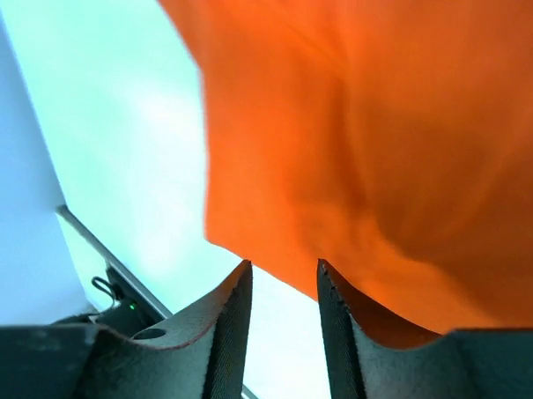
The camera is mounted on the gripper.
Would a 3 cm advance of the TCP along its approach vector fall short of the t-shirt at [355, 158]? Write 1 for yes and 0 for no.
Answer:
1
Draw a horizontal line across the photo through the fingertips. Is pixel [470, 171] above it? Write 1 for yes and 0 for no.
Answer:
1
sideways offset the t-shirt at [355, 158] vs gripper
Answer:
right 3.4 cm
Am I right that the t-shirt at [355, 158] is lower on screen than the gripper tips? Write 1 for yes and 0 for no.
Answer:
0
